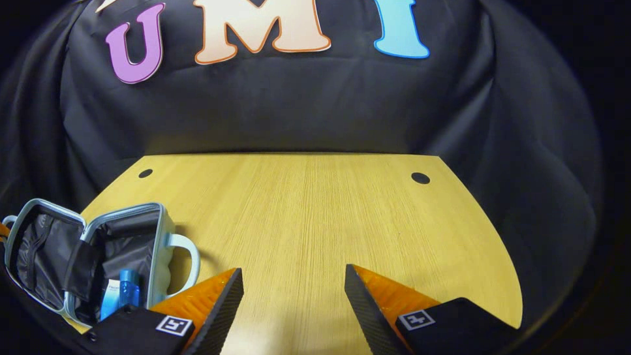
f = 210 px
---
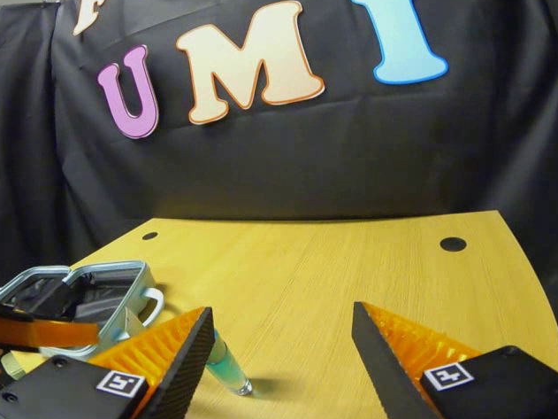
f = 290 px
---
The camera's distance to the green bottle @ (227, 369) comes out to 25.9 centimeters.
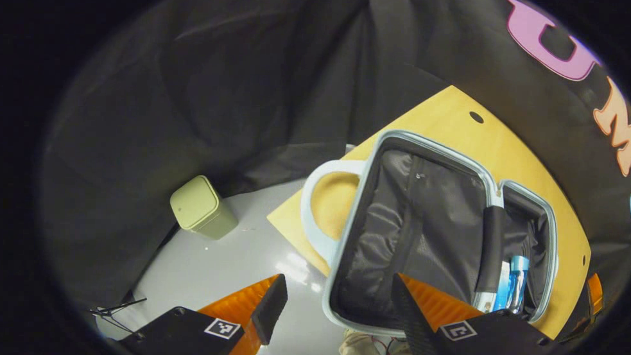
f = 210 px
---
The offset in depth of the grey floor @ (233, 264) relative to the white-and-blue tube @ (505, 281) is 65.4 centimeters.
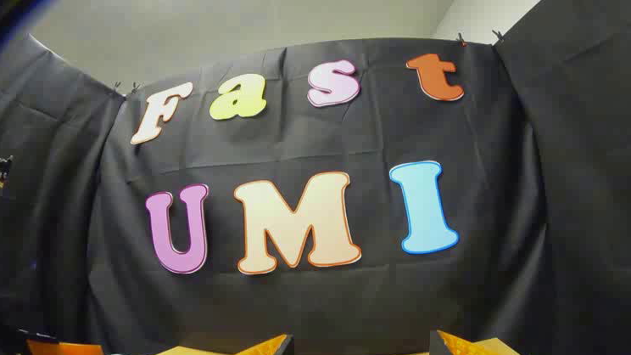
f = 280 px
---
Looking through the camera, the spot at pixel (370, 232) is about 73.0 centimeters away.
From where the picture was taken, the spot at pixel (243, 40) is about 210.0 centimeters away.
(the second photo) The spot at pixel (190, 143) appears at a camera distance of 76.1 centimeters.
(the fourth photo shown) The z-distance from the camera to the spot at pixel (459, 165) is 75.2 centimeters.
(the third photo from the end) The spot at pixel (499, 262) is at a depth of 39.8 centimeters.
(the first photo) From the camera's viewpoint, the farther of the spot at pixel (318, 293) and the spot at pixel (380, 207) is the spot at pixel (380, 207).
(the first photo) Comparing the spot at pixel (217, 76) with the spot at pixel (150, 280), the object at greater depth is the spot at pixel (217, 76).
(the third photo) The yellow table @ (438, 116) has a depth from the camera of 43.4 centimeters.
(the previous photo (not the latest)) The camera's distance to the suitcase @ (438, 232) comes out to 22.3 centimeters.
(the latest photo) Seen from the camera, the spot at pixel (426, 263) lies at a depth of 66.5 centimeters.
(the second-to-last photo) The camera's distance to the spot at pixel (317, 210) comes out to 28.1 centimeters.
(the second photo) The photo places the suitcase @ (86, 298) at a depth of 52.5 centimeters.
